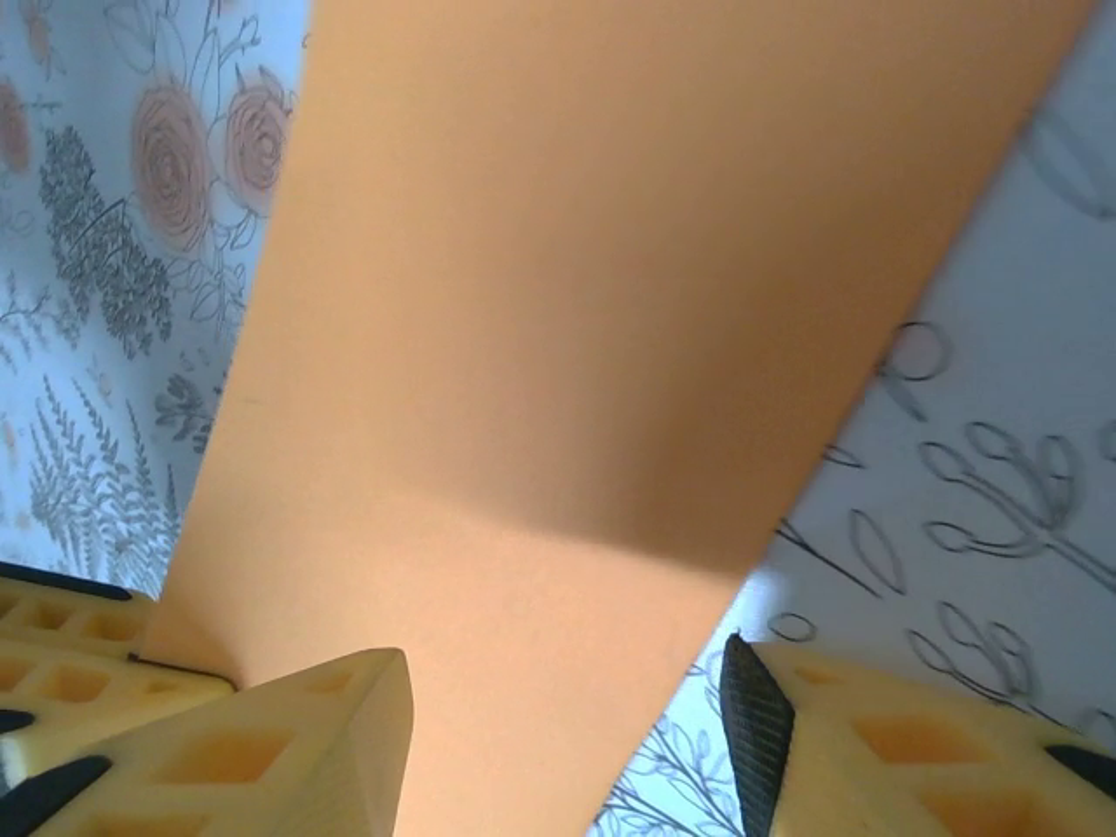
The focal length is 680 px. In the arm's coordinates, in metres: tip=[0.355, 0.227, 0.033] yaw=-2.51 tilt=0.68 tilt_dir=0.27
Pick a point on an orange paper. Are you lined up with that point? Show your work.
Orange paper: at (598, 257)
Going straight down, the gripper lands at: (642, 620)
Gap right in the picture ≈ -0.006 m
Gap up in the picture ≈ 0.056 m
Picture right, in the arm's axes = (cos(yaw), sin(yaw)) = (cos(-2.51), sin(-2.51)) = (-0.807, -0.590)
Picture up, in the arm's axes = (-sin(yaw), cos(yaw)) = (0.590, -0.807)
Move = gap right × picture right + gap up × picture up = -0.006 × (-0.807, -0.590) + 0.056 × (0.590, -0.807) = (0.038, -0.042) m
New position = tip + move = (0.355, 0.227) + (0.038, -0.042) = (0.393, 0.185) m
Distance to move = √(0.038² + (-0.042)²) = 0.057 m
Lined up (within 0.02 m)? 0.057 ≥ 0.02, so no
